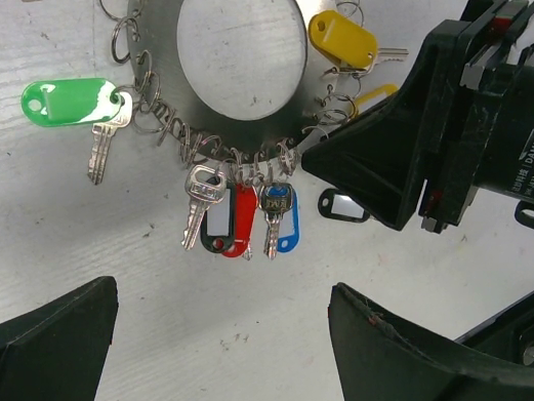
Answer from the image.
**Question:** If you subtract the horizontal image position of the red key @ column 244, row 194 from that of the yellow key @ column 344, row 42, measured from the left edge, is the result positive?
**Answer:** yes

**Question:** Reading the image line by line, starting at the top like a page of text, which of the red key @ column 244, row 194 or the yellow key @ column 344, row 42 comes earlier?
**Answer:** the yellow key

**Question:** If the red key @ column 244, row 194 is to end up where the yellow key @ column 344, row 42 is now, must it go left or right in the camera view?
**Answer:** right

